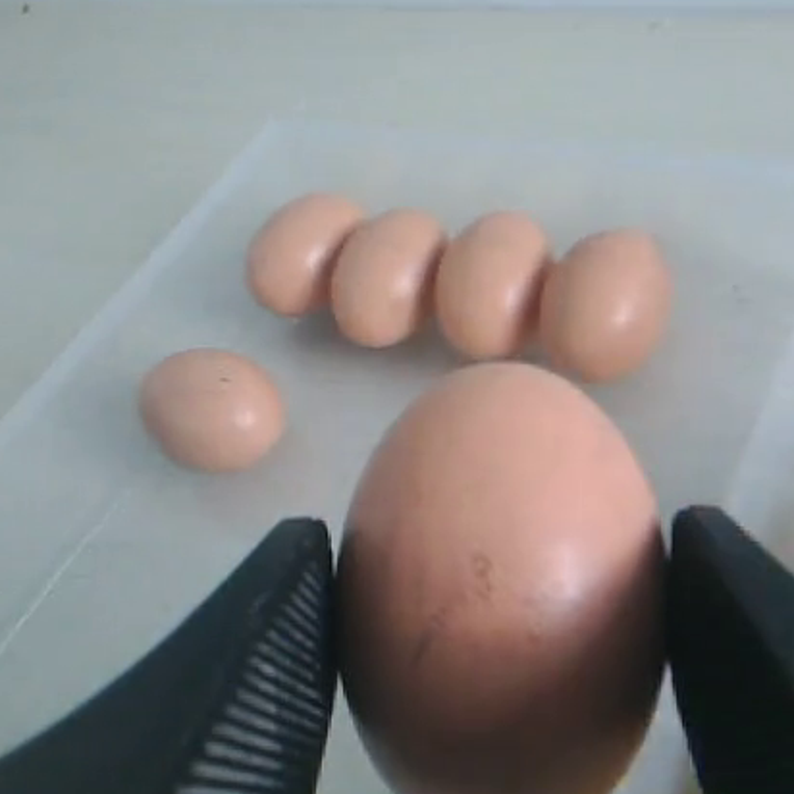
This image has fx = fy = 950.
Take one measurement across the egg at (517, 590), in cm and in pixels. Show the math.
True size ≈ 3.6 cm
Endpoints: (338, 590), (661, 590)
Apparent size = 661 - 338 = 323 px
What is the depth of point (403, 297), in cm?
32.8
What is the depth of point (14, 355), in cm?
43.1
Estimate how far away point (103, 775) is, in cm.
6.6
